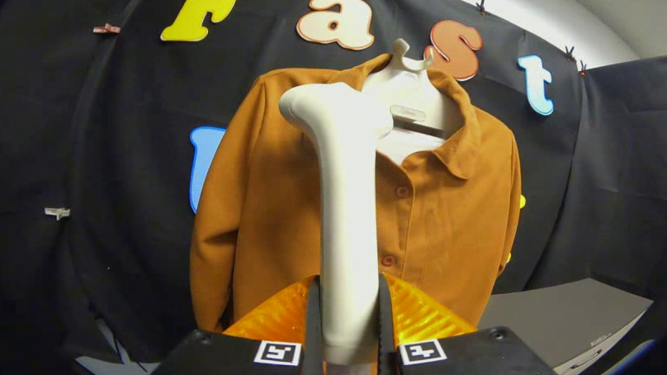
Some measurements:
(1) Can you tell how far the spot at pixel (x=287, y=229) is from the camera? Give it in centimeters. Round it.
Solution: 31 cm
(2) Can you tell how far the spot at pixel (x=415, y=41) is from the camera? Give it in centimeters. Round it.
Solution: 70 cm
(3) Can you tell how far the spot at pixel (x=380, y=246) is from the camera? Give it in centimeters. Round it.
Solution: 32 cm
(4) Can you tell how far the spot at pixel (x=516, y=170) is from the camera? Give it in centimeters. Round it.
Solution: 35 cm
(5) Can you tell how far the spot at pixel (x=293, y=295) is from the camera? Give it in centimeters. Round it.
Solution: 12 cm
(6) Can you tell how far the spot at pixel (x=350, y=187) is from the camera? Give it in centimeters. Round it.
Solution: 13 cm
